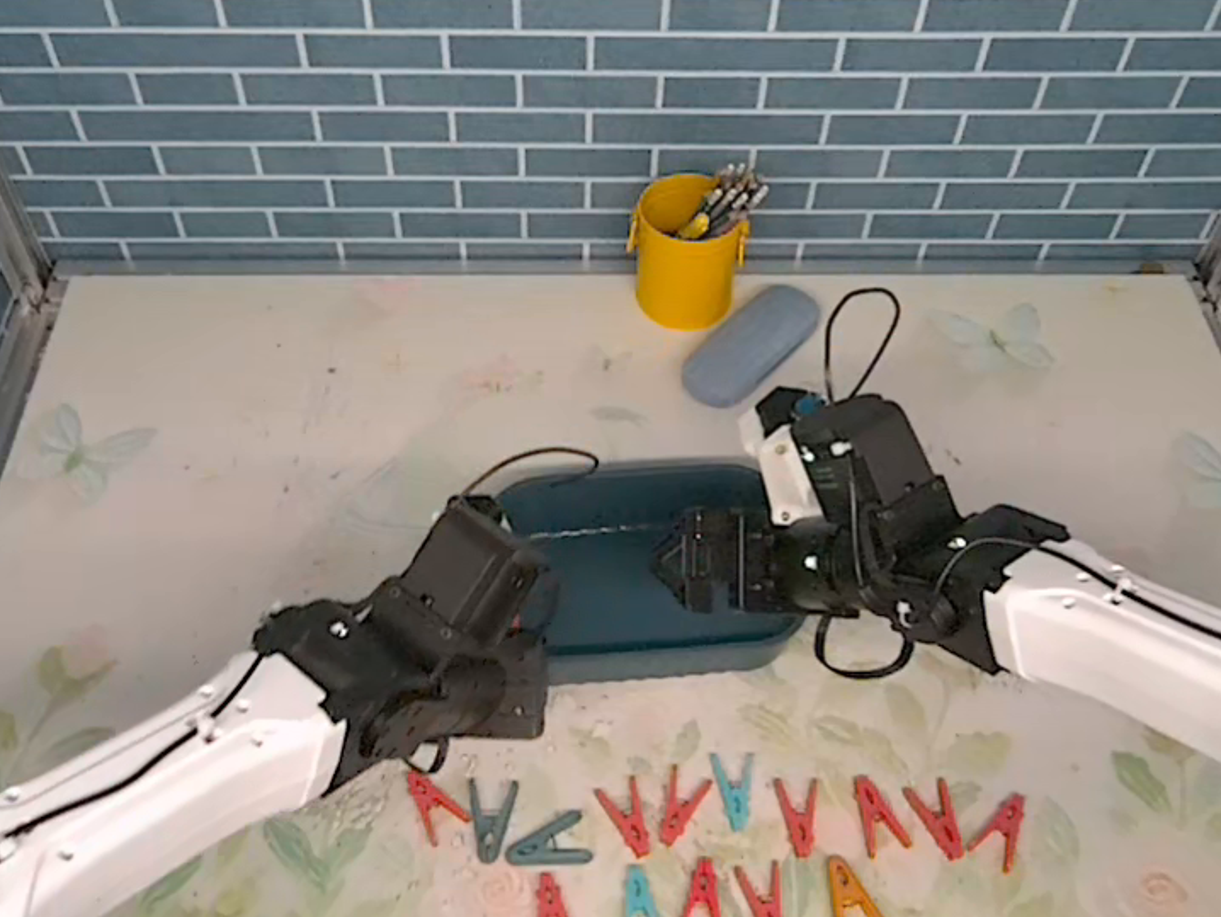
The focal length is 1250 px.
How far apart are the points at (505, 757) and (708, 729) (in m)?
0.151
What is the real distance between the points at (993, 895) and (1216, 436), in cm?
48.8
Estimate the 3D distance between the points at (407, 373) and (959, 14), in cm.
57.5
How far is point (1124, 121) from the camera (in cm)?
114.1
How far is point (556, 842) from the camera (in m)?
0.872
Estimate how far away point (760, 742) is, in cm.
92.7
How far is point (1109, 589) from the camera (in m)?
0.591
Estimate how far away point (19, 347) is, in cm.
121.9
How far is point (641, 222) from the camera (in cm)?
113.4
